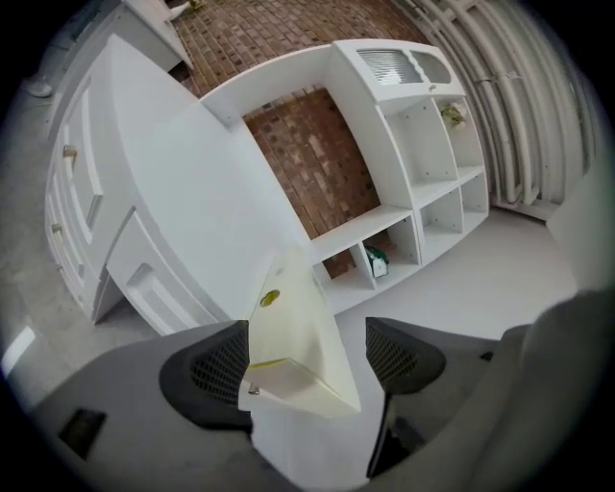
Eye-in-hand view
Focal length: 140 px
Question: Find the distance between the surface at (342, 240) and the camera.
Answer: 580 mm

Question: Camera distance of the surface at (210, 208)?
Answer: 277 mm

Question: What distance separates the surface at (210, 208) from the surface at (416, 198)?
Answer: 734 mm

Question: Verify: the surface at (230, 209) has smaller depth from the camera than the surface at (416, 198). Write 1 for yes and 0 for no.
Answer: 1

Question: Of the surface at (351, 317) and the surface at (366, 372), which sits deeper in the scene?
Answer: the surface at (351, 317)

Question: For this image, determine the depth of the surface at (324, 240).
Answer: 674 mm

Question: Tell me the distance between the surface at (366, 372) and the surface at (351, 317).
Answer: 374 mm

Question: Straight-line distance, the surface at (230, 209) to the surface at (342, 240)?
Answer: 419 mm

